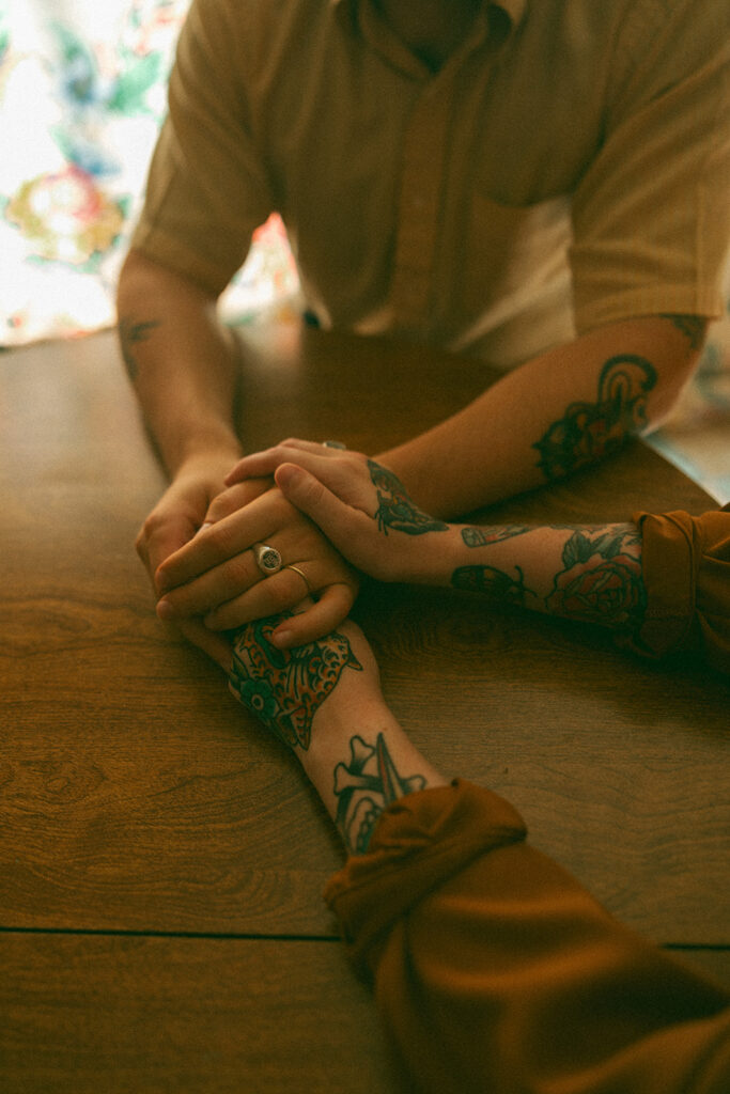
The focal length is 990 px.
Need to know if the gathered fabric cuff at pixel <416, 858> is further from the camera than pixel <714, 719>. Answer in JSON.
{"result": false}
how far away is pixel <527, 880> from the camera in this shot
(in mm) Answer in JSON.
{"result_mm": 555}
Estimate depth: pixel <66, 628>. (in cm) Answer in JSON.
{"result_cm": 75.4}
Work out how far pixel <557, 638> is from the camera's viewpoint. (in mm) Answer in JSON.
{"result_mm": 737}
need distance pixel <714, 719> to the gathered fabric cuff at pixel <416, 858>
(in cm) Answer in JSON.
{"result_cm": 24.5}
